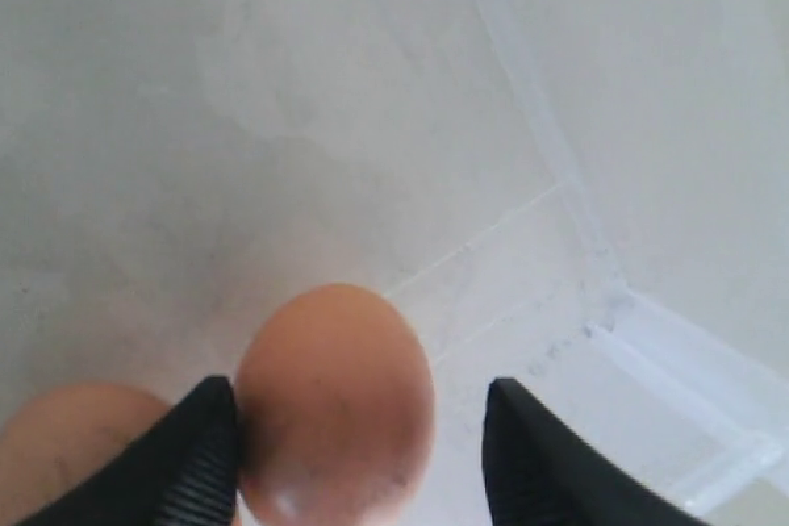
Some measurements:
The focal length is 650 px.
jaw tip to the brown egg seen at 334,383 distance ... 0.010 metres
